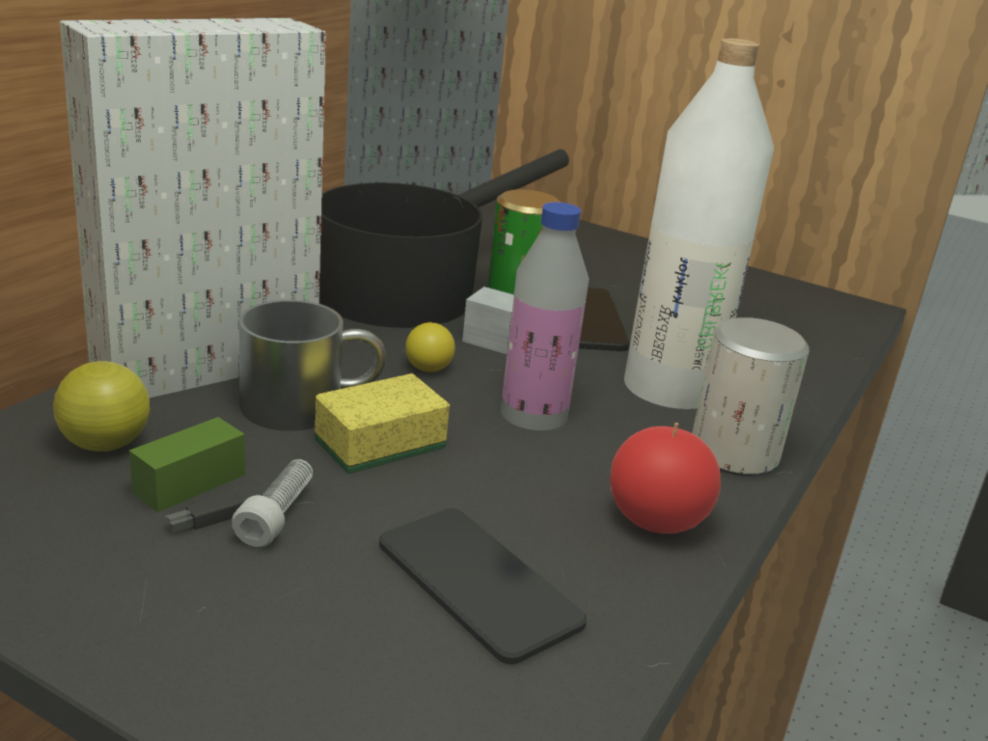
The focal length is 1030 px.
3D distance between the phone at (x=483, y=585) and the sponge at (x=380, y=423) (inches):
6.6
the bolt at (x=270, y=507) z distance from camera (inches):
26.9
the phone at (x=483, y=585) depth value (inches):
26.2
